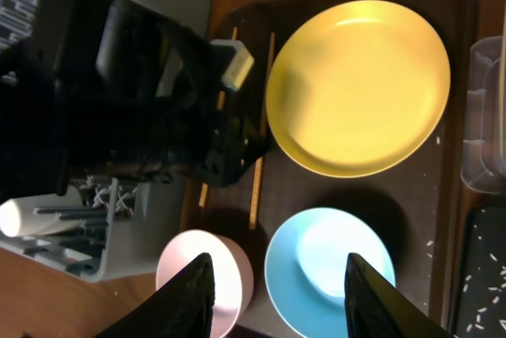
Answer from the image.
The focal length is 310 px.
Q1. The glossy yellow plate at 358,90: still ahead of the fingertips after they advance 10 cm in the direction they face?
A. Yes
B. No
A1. A

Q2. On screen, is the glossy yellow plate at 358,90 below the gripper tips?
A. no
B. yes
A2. A

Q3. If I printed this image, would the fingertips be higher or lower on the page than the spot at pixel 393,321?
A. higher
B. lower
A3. A

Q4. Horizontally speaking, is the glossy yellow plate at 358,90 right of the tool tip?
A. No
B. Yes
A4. B

